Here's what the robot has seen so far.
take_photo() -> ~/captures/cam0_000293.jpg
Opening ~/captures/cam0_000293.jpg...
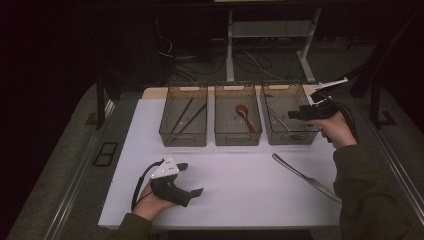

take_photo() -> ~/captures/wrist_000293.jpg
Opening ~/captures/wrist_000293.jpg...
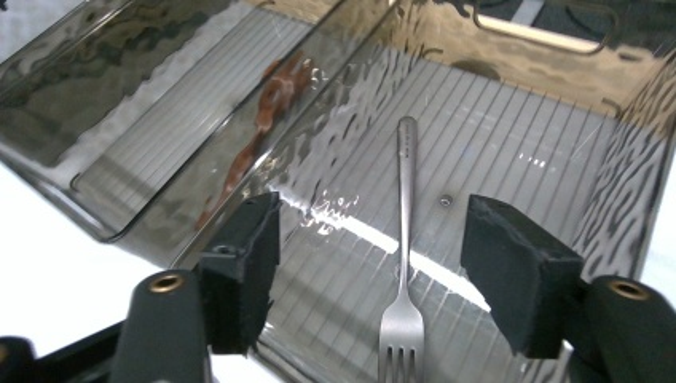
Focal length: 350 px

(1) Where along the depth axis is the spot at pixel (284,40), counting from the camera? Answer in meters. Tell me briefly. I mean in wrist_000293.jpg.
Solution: 0.322 m, roughly.
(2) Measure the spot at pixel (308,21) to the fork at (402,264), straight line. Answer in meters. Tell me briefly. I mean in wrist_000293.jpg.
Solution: I get 0.249 m.
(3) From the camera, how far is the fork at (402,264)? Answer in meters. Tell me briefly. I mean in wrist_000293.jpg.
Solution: Estimated at 0.208 m.
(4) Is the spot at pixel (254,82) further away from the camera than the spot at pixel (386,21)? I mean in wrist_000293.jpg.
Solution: Yep.
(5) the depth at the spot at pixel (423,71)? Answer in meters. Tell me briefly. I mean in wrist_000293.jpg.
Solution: Around 0.282 m.
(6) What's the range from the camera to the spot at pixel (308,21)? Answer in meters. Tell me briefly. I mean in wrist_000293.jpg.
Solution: Close to 0.330 m.
